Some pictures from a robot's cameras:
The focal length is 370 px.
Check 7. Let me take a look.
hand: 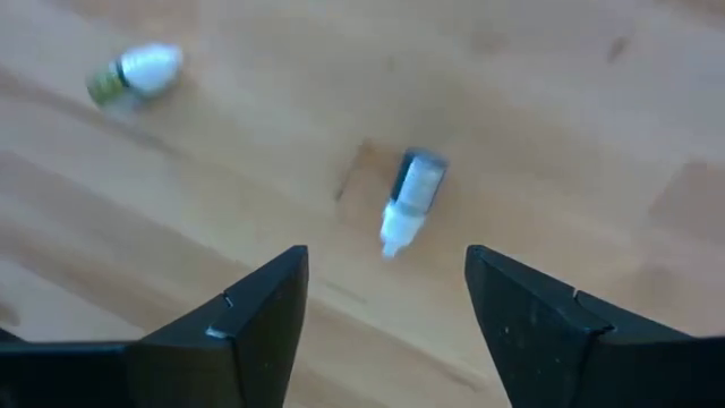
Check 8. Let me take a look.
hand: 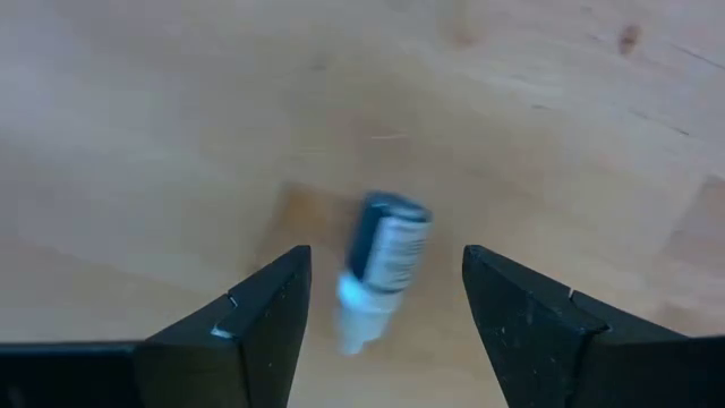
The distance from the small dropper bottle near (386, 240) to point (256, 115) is 51 mm.
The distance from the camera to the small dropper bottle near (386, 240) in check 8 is 97 mm.
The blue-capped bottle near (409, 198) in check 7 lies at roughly 153 mm from the camera.
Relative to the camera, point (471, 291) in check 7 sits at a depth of 103 mm.
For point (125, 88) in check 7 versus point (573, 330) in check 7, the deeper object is point (125, 88) in check 7.
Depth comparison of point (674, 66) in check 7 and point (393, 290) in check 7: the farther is point (393, 290) in check 7.
